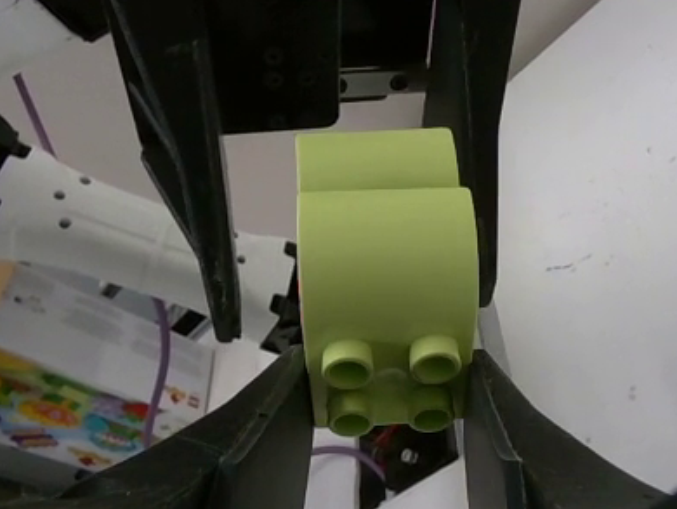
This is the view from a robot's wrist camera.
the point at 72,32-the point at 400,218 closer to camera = point at 400,218
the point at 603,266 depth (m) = 0.465
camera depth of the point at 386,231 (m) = 0.120
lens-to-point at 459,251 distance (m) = 0.119
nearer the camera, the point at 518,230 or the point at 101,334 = point at 518,230
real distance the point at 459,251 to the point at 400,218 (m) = 0.012
